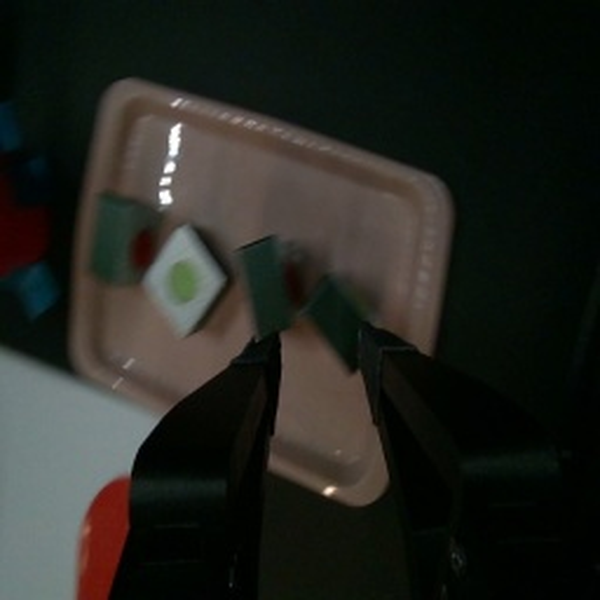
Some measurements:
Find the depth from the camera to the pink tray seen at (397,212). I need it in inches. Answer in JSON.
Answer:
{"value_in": 9.0}
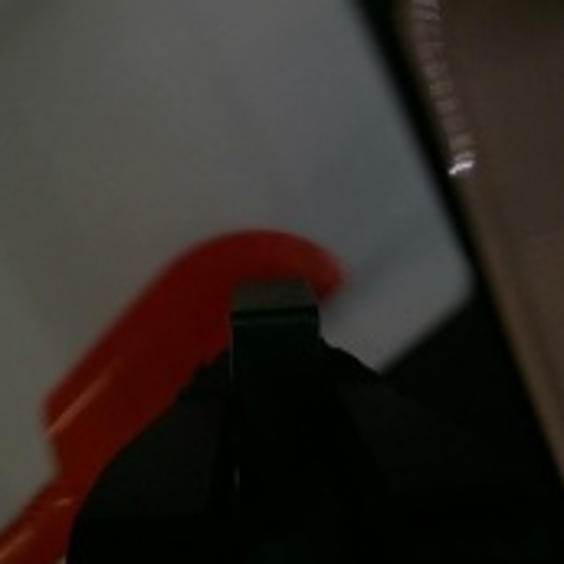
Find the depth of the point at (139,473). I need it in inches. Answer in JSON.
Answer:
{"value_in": 3.2}
